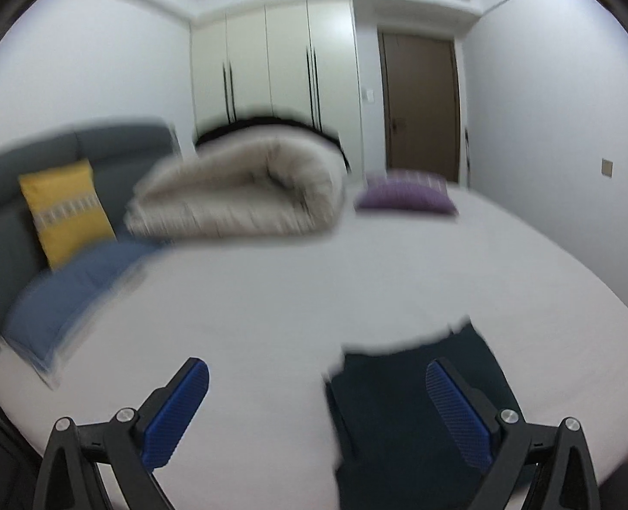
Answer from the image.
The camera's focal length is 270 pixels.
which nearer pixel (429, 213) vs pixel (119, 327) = pixel (119, 327)
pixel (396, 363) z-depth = 363 millimetres
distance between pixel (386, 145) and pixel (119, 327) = 2755 millimetres
